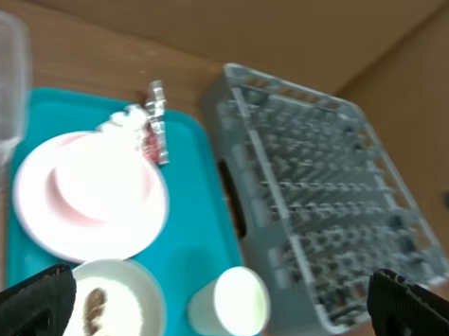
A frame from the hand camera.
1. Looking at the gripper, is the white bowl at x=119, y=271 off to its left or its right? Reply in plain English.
Left for the white bowl at x=119, y=271.
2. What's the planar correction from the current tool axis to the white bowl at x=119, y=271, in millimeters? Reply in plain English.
The gripper should go 118 millimetres to the left and 188 millimetres down.
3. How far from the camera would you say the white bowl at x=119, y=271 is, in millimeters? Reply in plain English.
Somewhere near 354 millimetres.
